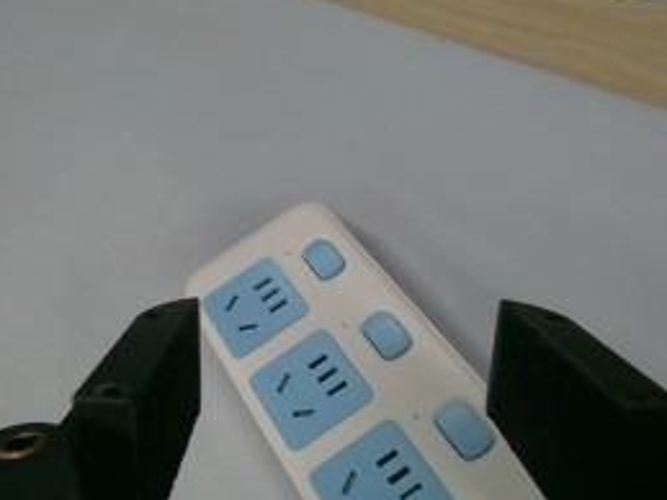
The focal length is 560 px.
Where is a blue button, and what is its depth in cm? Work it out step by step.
Position in the image: (462, 429)
Edge pixels: (446, 405), (483, 455)
Size in the image = √((483 − 446)² + (455 − 405)²) = 62 px
Actual size ≈ 1.8 cm
Distance = focal length × actual size / size in the image = 560 × 1.8 / 62 = 16.3 cm
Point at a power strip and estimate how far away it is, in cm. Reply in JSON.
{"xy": [361, 390], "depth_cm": 19.2}
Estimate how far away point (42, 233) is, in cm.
31.7
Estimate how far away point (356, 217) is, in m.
0.263
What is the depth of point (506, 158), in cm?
25.7
